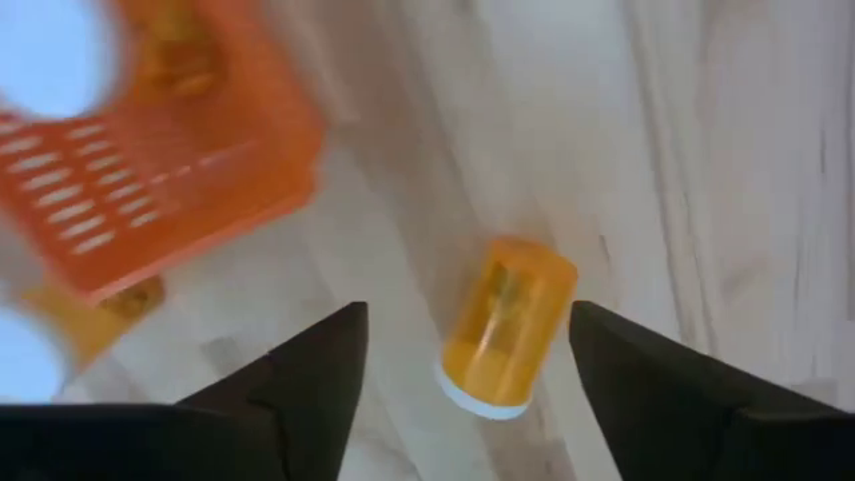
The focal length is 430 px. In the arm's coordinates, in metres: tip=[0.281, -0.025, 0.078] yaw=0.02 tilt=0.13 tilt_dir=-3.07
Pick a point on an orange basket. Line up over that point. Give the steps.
Orange basket: pixel (138, 182)
Spot straight below the gripper: (480, 211)
Gap right in the picture ~ -0.155 m
Gap up in the picture ~ 0.011 m
Picture right, in the arm's axes = (cos(yaw), sin(yaw)) = (cos(0.02), sin(0.02)) = (1.000, 0.020)
Picture up, in the arm's axes = (-sin(yaw), cos(yaw)) = (-0.020, 1.000)
Move = gap right * picture right + gap up * picture up = -0.155 * (1.000, 0.020) + 0.011 * (-0.020, 1.000) = (-0.155, 0.008) m
Goal = tip + move = (0.281, -0.025) + (-0.155, 0.008) = (0.126, -0.017) m
Distance to move = sqrt((-0.155)**2 + 0.008**2) = 0.155 m
Lined up to begin with (within 0.02 m)? 0.155 >= 0.02, so no
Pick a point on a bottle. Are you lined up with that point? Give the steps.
Bottle: pixel (497, 345)
Spot straight below the gripper: (480, 211)
Gap right in the picture ~ 0.009 m
Gap up in the picture ~ -0.041 m
Picture right, in the arm's axes = (cos(yaw), sin(yaw)) = (cos(0.02), sin(0.02)) = (1.000, 0.020)
Picture up, in the arm's axes = (-sin(yaw), cos(yaw)) = (-0.020, 1.000)
Move = gap right * picture right + gap up * picture up = 0.009 * (1.000, 0.020) + (-0.041) * (-0.020, 1.000) = (0.010, -0.041) m
Goal = tip + move = (0.281, -0.025) + (0.010, -0.041) = (0.291, -0.066) m
Distance to move = sqrt(0.010**2 + (-0.041)**2) = 0.042 m
Lined up (within 0.02 m)? 0.042 >= 0.02, so no
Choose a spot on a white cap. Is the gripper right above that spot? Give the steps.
White cap: pixel (60, 52)
Spot straight below the gripper: (480, 211)
Gap right in the picture ~ -0.114 m
Gap up in the picture ~ 0.061 m
Picture right, in the arm's axes = (cos(yaw), sin(yaw)) = (cos(0.02), sin(0.02)) = (1.000, 0.020)
Picture up, in the arm's axes = (-sin(yaw), cos(yaw)) = (-0.020, 1.000)
Move = gap right * picture right + gap up * picture up = -0.114 * (1.000, 0.020) + 0.061 * (-0.020, 1.000) = (-0.115, 0.059) m
Goal = tip + move = (0.281, -0.025) + (-0.115, 0.059) = (0.166, 0.034) m
Distance to move = sqrt((-0.115)**2 + 0.059**2) = 0.129 m
Lined up (within 0.02 m)? 0.129 >= 0.02, so no
